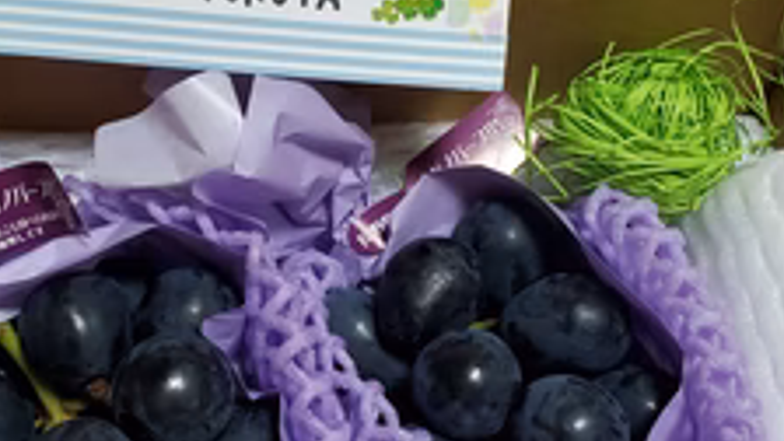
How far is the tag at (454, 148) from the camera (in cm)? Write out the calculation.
Opposite edges: (355, 253), (523, 115)
Physical size ≈ 5.6 cm
Size in pixels = √((523 − 355)² + (253 − 115)²) = 217 px
Focal length ≈ 1050 px
Depth = focal length × physical size ÷ size in pixels = 1050 × 5.6 ÷ 217 = 27.1 cm
